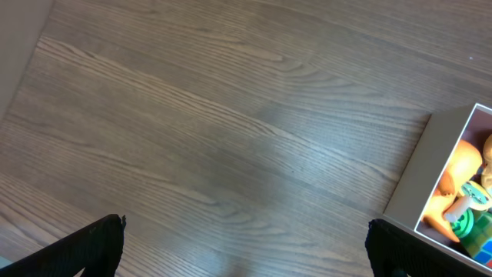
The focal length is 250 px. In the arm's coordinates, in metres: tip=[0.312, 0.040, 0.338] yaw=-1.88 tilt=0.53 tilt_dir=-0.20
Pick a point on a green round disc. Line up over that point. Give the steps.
Green round disc: pixel (462, 226)
Where the gripper would land: (259, 172)
Gap right in the picture ≈ 0.294 m
Gap up in the picture ≈ -0.071 m
Picture right, in the arm's axes = (cos(yaw), sin(yaw)) = (cos(-1.88), sin(-1.88)) = (-0.304, -0.953)
Picture up, in the arm's axes = (-sin(yaw), cos(yaw)) = (0.953, -0.304)
Move = gap right · picture right + gap up · picture up = 0.294 · (-0.304, -0.953) + (-0.071) · (0.953, -0.304) = (-0.157, -0.259) m
Goal = tip + move = (0.312, 0.040) + (-0.157, -0.259) = (0.155, -0.219) m
Distance to move = √((-0.157)² + (-0.259)²) = 0.303 m
Lined up to begin with (within 0.02 m)? 0.303 ≥ 0.02, so no
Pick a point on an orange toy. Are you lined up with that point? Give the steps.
Orange toy: pixel (465, 161)
Where the gripper would land: (259, 172)
Gap right in the picture ≈ 0.296 m
Gap up in the picture ≈ 0.022 m
Picture right, in the arm's axes = (cos(yaw), sin(yaw)) = (cos(-1.88), sin(-1.88)) = (-0.304, -0.953)
Picture up, in the arm's axes = (-sin(yaw), cos(yaw)) = (0.953, -0.304)
Move = gap right · picture right + gap up · picture up = 0.296 · (-0.304, -0.953) + 0.022 · (0.953, -0.304) = (-0.069, -0.289) m
Goal = tip + move = (0.312, 0.040) + (-0.069, -0.289) = (0.243, -0.249) m
Distance to move = √((-0.069)² + (-0.289)²) = 0.297 m
Lined up (within 0.02 m)? 0.297 ≥ 0.02, so no
